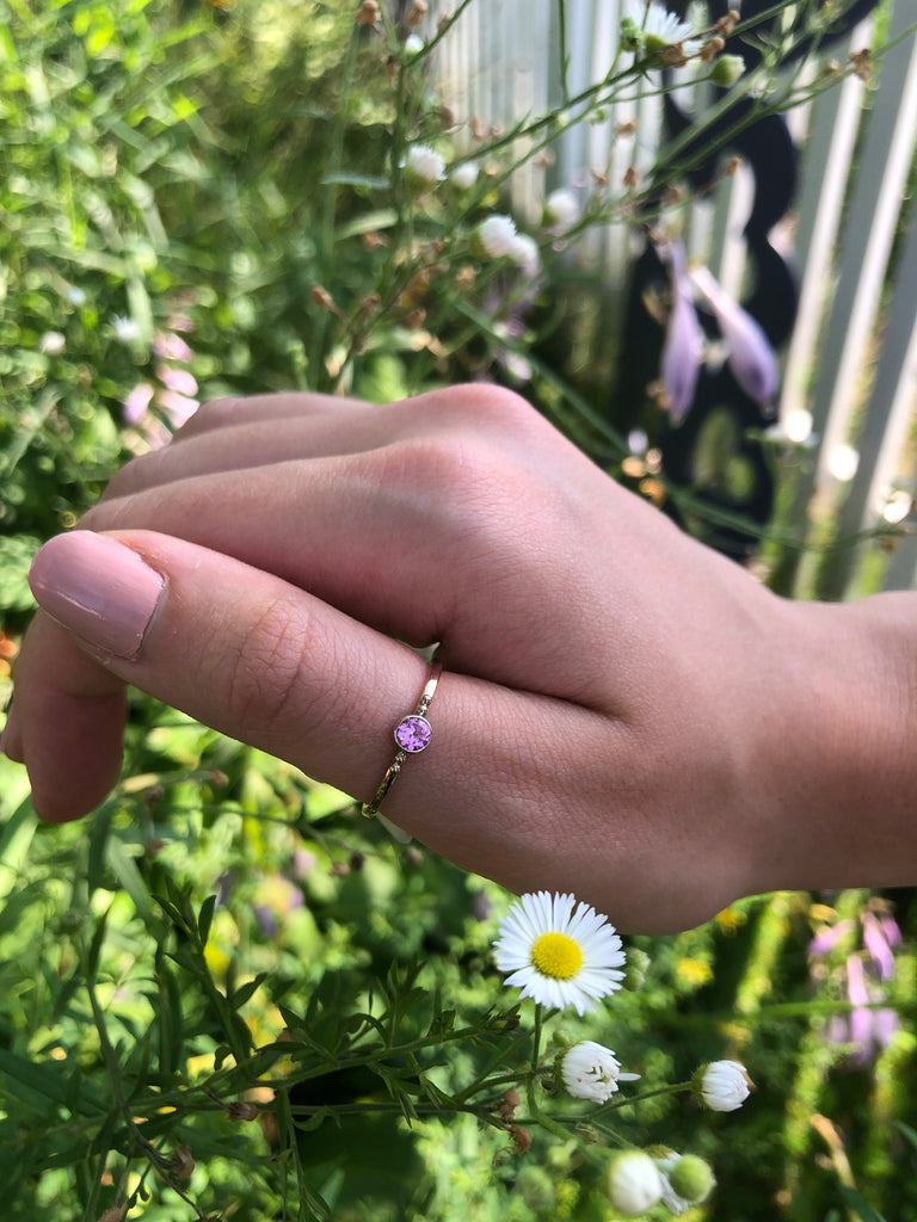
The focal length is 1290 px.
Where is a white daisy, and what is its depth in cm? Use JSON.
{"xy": [559, 951], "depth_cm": 14.1}
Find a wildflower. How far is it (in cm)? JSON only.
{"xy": [681, 340], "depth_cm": 30.1}
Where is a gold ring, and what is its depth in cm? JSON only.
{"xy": [407, 741], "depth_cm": 15.0}
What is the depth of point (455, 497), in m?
0.161
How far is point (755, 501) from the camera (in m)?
0.364
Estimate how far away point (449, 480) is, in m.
0.162
